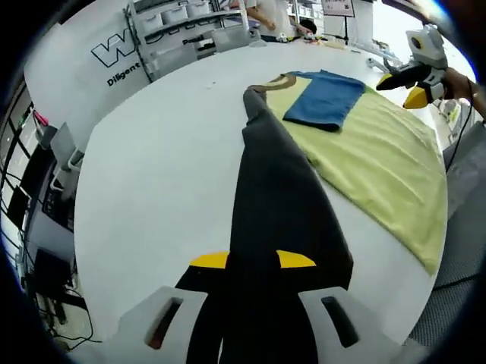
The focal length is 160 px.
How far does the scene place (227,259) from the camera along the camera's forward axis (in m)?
0.094

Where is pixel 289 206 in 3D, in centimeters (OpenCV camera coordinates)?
(3.9, 2.3, 14.5)

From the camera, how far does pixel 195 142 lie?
23.0 cm

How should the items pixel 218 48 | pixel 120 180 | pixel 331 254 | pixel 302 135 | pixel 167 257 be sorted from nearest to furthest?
1. pixel 331 254
2. pixel 167 257
3. pixel 302 135
4. pixel 120 180
5. pixel 218 48

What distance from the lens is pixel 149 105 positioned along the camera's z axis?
0.397m

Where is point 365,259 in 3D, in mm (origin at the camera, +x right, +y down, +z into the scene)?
(107, 71, 105)

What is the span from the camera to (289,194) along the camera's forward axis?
15.2 cm

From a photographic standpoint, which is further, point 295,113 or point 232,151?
point 295,113

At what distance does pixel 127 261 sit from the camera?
0.135m

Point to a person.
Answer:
(269, 15)

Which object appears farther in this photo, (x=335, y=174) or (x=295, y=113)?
(x=295, y=113)

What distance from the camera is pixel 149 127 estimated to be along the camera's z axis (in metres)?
0.301

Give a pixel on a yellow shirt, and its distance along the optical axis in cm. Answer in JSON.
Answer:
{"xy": [379, 159], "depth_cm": 15.9}

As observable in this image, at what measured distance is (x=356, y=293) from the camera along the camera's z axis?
9.0cm

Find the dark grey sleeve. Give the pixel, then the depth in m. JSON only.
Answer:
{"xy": [273, 189], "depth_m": 0.157}

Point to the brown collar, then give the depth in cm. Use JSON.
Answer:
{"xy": [273, 82], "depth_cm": 31.9}

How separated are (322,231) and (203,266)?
10.3cm

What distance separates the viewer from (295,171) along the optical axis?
16.1 cm

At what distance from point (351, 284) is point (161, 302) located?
0.141 metres

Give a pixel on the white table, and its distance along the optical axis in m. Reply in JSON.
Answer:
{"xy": [151, 151], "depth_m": 0.240}

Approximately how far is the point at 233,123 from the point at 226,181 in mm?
112

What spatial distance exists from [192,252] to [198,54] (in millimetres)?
2211
